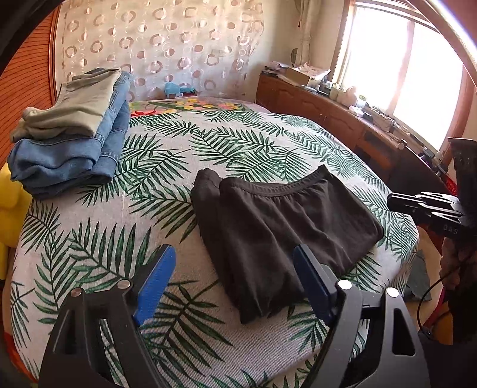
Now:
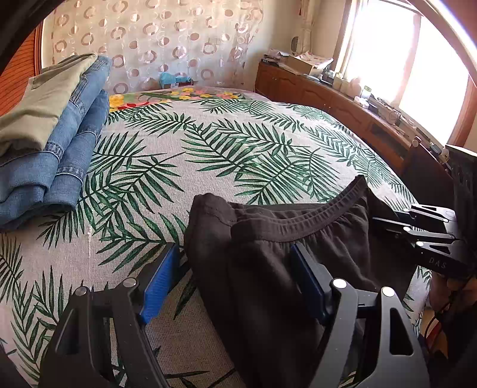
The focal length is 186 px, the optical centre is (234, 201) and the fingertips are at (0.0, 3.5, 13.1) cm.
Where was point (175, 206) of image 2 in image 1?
[184, 180]
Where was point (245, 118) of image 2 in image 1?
[238, 125]
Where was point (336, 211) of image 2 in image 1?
[297, 186]
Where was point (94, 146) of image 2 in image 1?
[123, 141]
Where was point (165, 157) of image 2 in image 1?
[177, 151]
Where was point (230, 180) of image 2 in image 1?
[222, 167]
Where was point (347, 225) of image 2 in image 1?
[305, 195]
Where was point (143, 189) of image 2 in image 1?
[162, 170]
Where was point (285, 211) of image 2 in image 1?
[259, 183]
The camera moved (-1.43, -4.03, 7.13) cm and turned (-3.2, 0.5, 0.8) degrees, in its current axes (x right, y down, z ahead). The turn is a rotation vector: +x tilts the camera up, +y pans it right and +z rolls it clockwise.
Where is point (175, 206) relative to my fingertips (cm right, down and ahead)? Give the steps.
Match in image 1: (184, 180)
Lens distortion: small
Without the rotation = (184, 180) rotated by (3.2, -0.5, -0.8) degrees = (181, 170)
Shift in y = 170 − 206 = -36 px
Pixels from centre = 170 − 201 = -31 px
Depth = (focal length × move down − pixels from centre × move ahead) ÷ shift = (186 × (-4.03) − (-31) × 7.13) ÷ (-36) = (-749.58 − (-221.03)) ÷ (-36) = -528.55 ÷ (-36) = 14.7 cm
Right of the camera = (x − centre x) × depth ÷ focal length = (175 − 234) × 14.7 ÷ 186 = -4.7 cm
Down from the camera = (y − centre y) × depth ÷ focal length = (206 − 201) × 14.7 ÷ 186 = 0.4 cm
Offset = (right, down, depth) − fingertips = (-4.7, 0.4, 14.7) − (0.0, 3.5, 13.1) = (-4.7, -3.1, 1.6) cm
Would the fingertips close on that exact spot? no
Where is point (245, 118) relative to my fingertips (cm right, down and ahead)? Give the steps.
Match in image 1: (238, 125)
Lens distortion: small
Without the rotation = (238, 125) rotated by (3.2, -0.5, -0.8) degrees = (235, 113)
Shift in x = 235 − 245 = -10 px
Pixels from centre = 235 − 234 = 1 px
Depth = (focal length × move right − pixels from centre × move ahead) ÷ shift = (186 × (-1.43) − 1 × 7.13) ÷ (-10) = (-265.98 − 7.13) ÷ (-10) = -273.11 ÷ (-10) = 27.3 cm
Right of the camera ≈ 1.8 cm
Down from the camera ≈ -13.2 cm
Offset = (right, down, depth) − fingertips = (1.8, -13.2, 27.3) − (0.0, 3.5, 13.1) = (1.8, -16.7, 14.2) cm
Would the fingertips close on that exact spot? no
